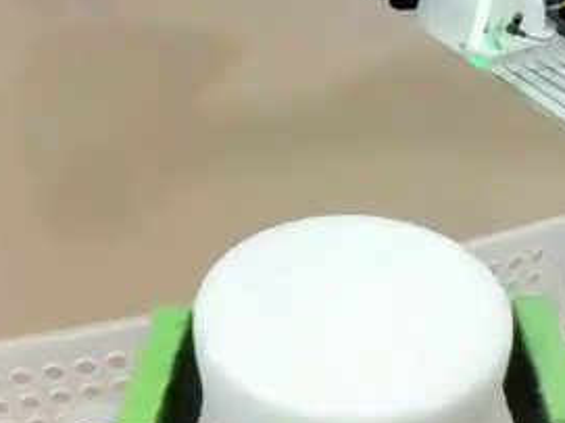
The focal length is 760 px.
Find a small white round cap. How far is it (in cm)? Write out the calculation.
Position in the image: (351, 334)
Edge pixels: (197, 349), (509, 349)
Apparent size = 509 − 197 = 312 px
True size ≈ 4.8 cm
Distance = focal length × true size ÷ apparent size = 760 × 4.8 ÷ 312 = 11.7 cm
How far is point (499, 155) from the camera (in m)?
0.521
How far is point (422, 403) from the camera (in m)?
0.099
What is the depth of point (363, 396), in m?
0.100
